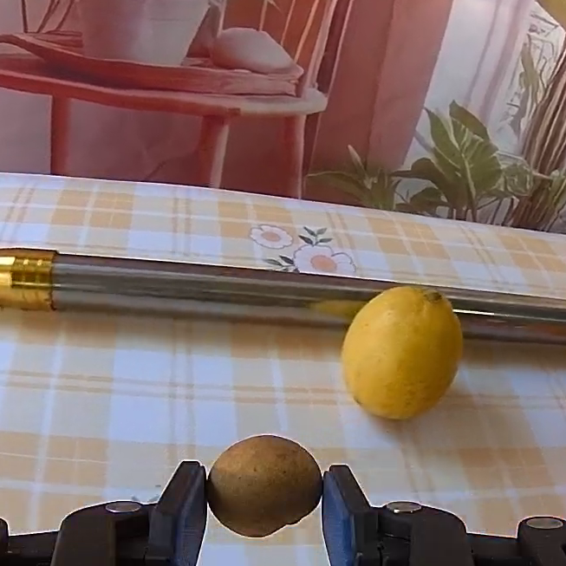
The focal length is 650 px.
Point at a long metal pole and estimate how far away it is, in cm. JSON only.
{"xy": [9, 276], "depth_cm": 30.4}
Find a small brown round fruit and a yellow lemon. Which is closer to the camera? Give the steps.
Small brown round fruit: pixel (264, 483), depth ≈ 13.2 cm
Yellow lemon: pixel (400, 358), depth ≈ 27.5 cm
Comparison: 13.2 < 27.5
Closer: small brown round fruit
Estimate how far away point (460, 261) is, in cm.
43.1
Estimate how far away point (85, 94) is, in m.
0.683
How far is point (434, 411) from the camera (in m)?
0.316
